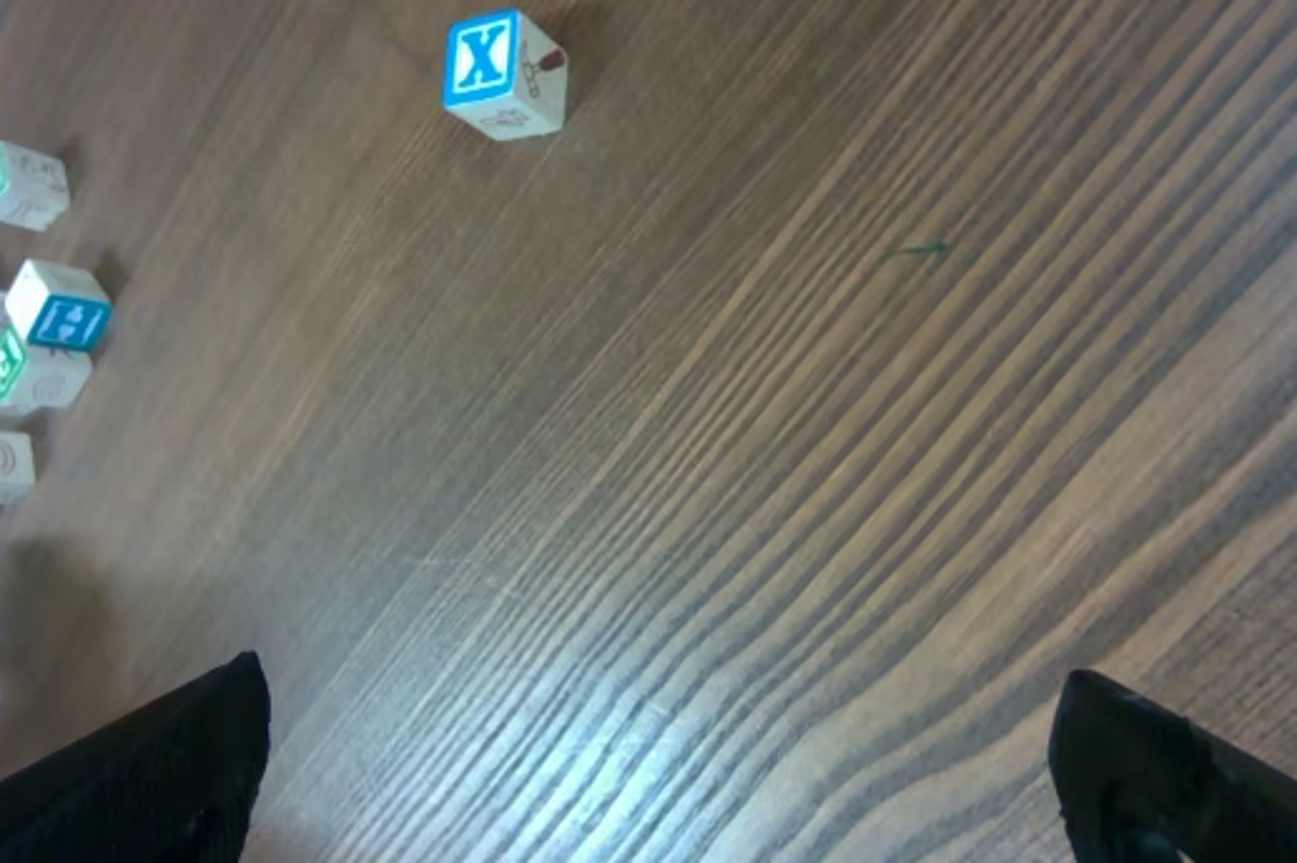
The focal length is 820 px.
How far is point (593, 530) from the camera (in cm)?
26.5
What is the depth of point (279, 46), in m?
0.362
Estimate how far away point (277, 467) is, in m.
0.336
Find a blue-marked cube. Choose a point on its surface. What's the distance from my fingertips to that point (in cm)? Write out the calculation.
Where the fingertips would meet: pixel (657, 708), depth ≈ 9.5 cm
Blue-marked cube: pixel (502, 56), depth ≈ 26.2 cm
Ahead = object depth - fingertip depth = 26.2 - 9.5 = 16.7 cm
Right of the fingertips ≈ -5.0 cm
Down from the fingertips ≈ -14.9 cm
Straight-line distance = √(ahead² + right² + down²) = √(16.7² + (-5.0)² + (-14.9)²) = 22.9 cm
